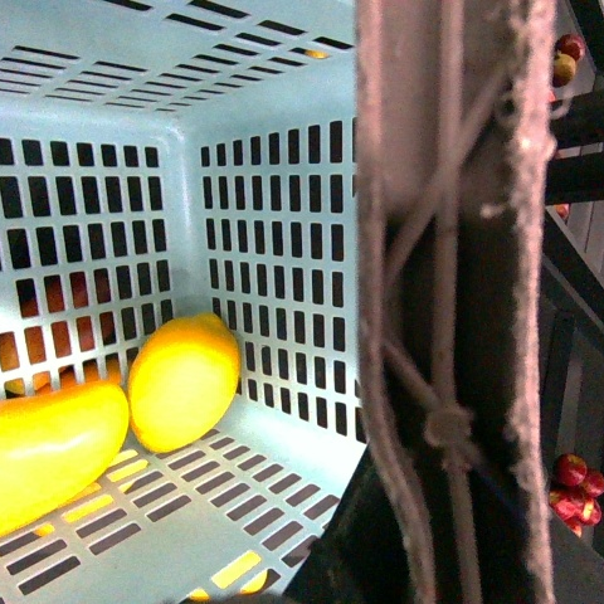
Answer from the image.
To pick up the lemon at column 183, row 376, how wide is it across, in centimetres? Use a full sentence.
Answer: The real-world width of the lemon at column 183, row 376 is close to 8.1 cm.
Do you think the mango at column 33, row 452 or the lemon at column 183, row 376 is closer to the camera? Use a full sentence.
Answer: In this photo, of the mango at column 33, row 452 and the lemon at column 183, row 376, the one closer to the camera is the mango.
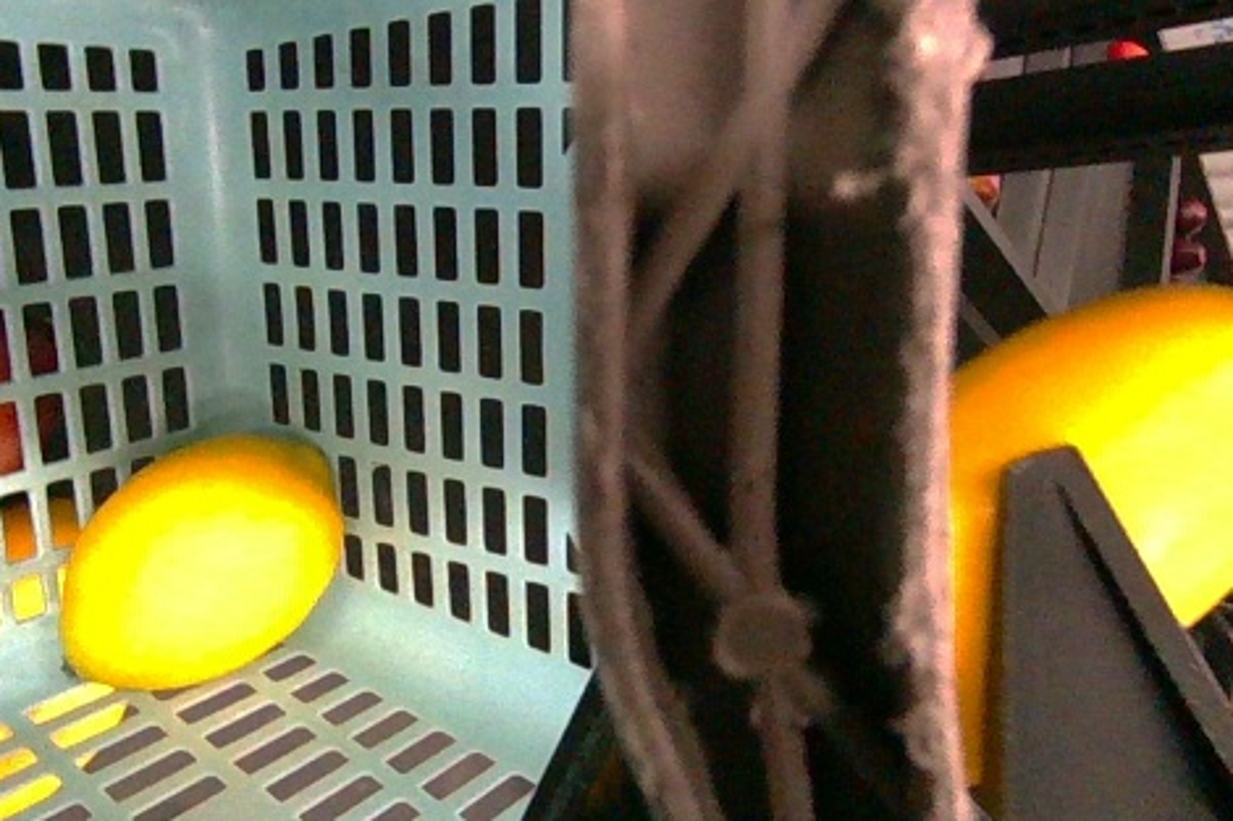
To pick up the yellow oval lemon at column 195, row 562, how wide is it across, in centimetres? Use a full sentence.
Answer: The real-world width of the yellow oval lemon at column 195, row 562 is close to 7.7 cm.
